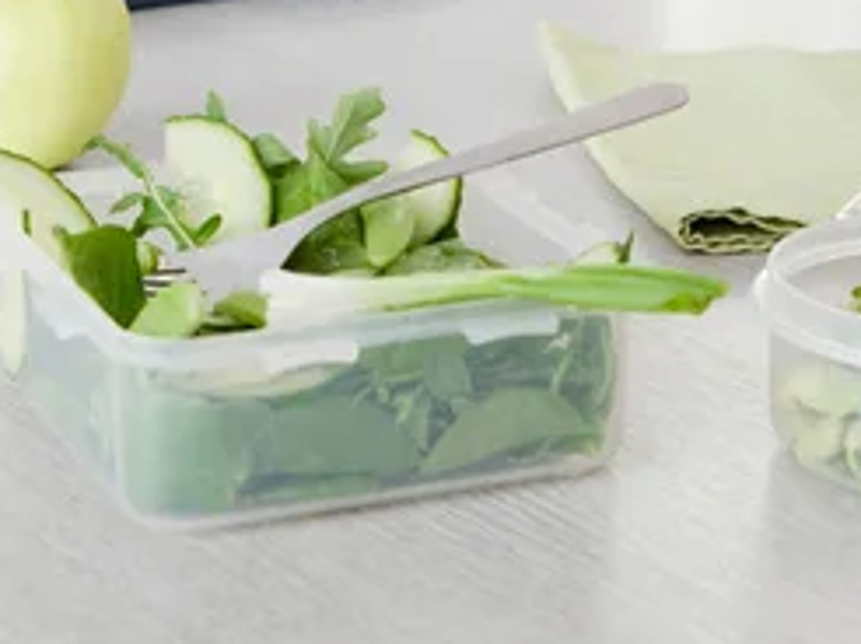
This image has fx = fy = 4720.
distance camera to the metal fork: 1.42m
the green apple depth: 1.66m
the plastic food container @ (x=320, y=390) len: 0.17m
